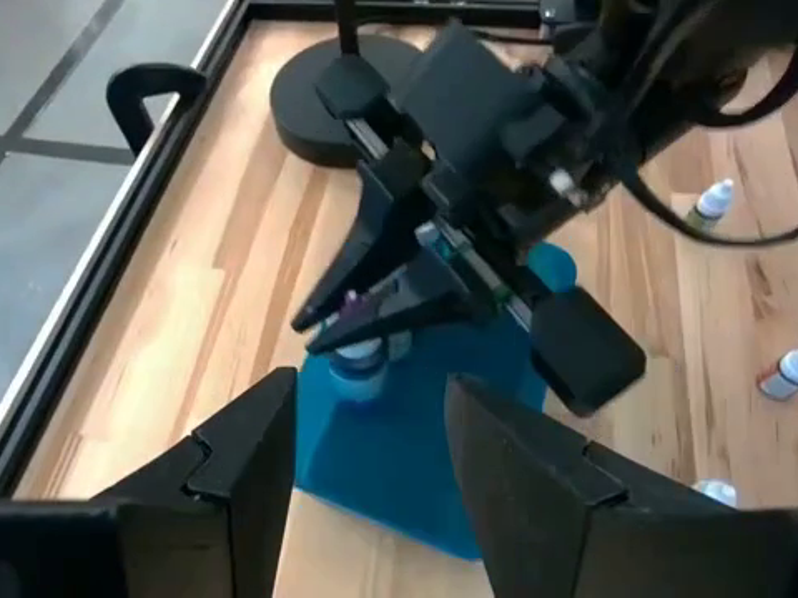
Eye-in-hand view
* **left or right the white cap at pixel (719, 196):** right
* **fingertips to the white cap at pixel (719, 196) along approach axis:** 264 mm
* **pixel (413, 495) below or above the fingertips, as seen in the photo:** below
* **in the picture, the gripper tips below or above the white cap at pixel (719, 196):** below
